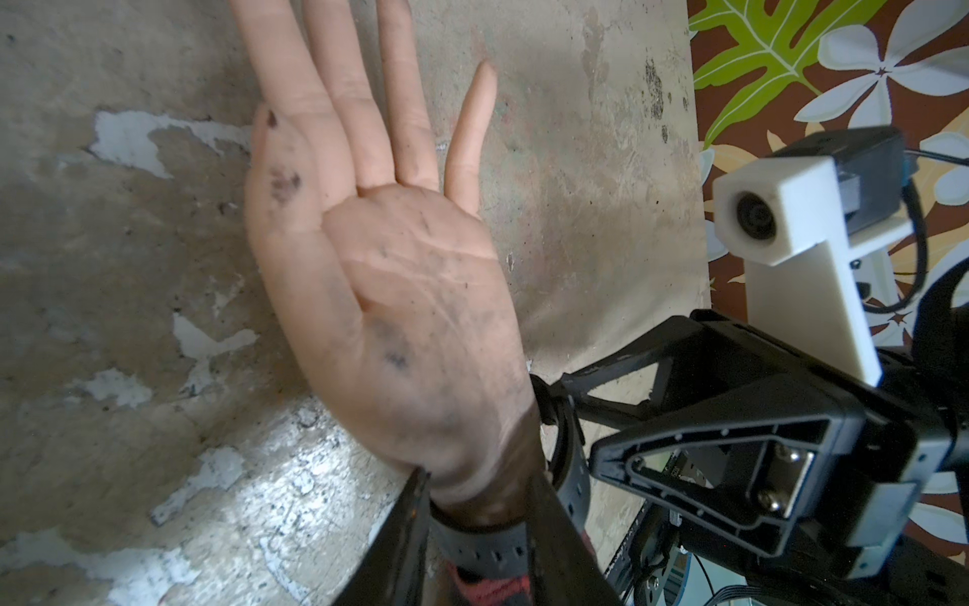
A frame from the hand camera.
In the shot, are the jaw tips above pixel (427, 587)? Yes.
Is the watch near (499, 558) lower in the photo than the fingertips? Yes.
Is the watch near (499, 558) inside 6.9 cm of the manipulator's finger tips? Yes.
